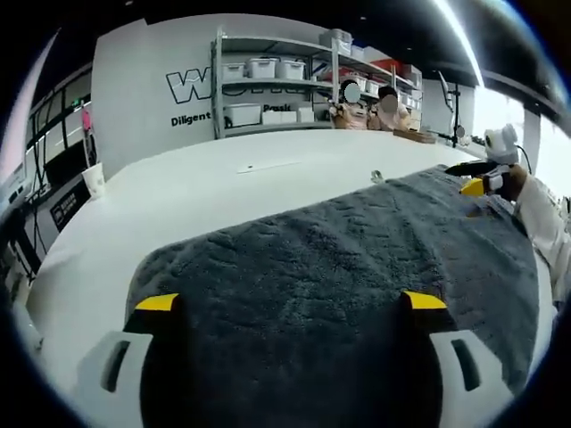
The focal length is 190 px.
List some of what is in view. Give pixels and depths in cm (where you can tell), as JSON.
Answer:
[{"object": "paper cup", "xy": [93, 180]}, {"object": "dark grey towel", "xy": [340, 267], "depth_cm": 13.2}, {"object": "white table", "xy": [205, 193], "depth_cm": 26.6}]

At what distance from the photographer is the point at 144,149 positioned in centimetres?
177.8

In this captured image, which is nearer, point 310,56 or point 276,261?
point 276,261

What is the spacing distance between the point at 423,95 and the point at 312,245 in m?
5.729

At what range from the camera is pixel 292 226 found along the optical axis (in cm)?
18.0

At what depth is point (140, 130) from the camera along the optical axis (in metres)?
1.641

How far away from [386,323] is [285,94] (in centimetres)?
299.0

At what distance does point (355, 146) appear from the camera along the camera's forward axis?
0.564 m

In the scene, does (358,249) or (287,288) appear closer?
(287,288)

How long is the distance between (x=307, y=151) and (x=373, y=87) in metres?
3.090

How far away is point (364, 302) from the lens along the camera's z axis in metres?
0.105

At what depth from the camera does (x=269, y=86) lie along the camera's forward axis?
2225 millimetres

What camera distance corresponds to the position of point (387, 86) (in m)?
1.438

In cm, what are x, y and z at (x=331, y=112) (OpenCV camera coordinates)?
(40.6, -97.6, 160.1)

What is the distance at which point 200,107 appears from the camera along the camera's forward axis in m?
1.959

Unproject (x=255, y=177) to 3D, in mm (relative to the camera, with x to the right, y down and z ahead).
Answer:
(-57, -61, 311)

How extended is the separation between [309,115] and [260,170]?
2460mm

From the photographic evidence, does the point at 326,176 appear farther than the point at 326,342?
Yes
